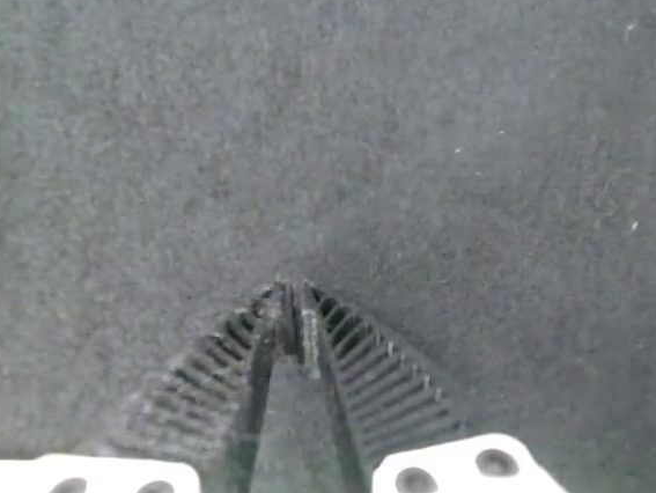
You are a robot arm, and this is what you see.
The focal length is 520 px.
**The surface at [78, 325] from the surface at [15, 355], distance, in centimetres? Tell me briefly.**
About 1.8cm, straight-line.

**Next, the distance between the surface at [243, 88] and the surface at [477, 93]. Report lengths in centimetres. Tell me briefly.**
5.7cm

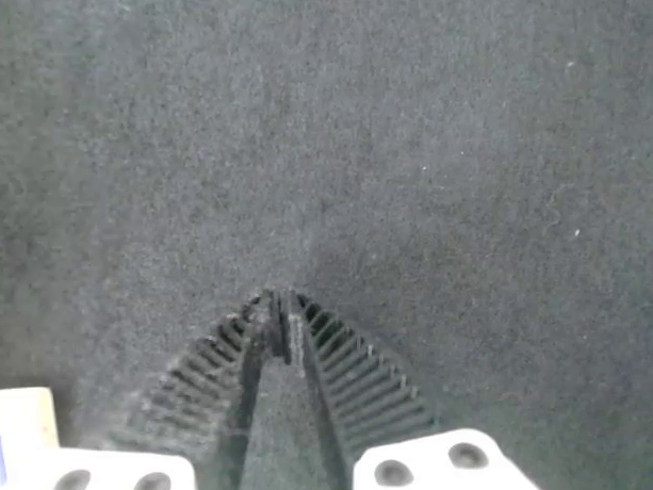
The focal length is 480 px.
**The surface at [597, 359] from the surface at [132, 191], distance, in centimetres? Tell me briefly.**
About 14.4cm, straight-line.

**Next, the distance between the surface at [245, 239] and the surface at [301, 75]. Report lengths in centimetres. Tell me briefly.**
4.9cm

